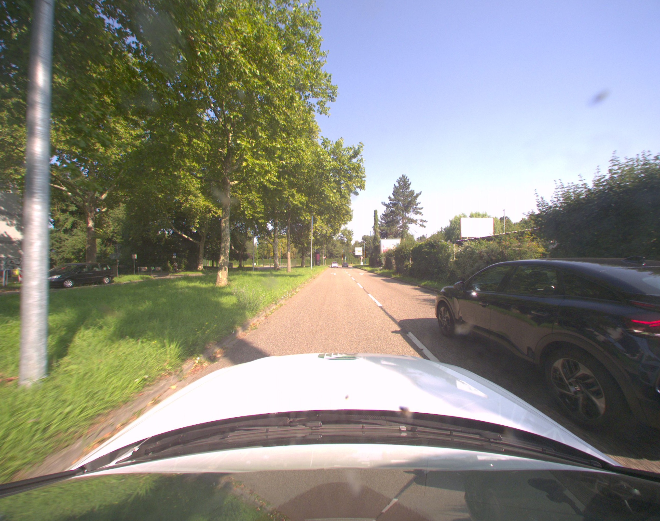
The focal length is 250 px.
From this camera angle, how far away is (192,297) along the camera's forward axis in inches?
307

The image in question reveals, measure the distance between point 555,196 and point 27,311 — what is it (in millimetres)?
13705

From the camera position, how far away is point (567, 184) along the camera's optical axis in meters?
6.25

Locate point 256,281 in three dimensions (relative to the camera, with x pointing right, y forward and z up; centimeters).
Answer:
(-432, 1367, -125)

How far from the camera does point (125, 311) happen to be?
5.33m

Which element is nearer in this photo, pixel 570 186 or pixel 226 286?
pixel 570 186

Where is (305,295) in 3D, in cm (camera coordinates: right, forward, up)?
(-132, 1111, -162)

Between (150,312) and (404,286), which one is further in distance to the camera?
(404,286)

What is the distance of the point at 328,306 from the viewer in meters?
8.44

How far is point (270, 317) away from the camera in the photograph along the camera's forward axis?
271 inches

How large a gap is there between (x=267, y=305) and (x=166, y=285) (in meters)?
6.71

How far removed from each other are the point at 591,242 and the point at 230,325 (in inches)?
341

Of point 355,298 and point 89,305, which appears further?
point 355,298

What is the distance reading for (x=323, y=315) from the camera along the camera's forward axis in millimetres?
7153

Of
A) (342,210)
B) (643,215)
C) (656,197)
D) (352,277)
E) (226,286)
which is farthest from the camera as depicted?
(342,210)

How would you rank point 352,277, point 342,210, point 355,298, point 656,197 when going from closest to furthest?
point 656,197 → point 355,298 → point 352,277 → point 342,210

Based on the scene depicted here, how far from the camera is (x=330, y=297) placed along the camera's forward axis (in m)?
10.5

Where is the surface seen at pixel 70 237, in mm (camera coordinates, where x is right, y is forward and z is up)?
(-48199, 45115, 3794)

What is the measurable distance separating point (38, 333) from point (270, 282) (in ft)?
31.3

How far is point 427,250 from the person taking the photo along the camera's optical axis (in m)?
15.7

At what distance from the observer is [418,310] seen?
768 centimetres

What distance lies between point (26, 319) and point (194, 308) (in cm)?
332

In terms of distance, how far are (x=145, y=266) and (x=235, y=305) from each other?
45.1m
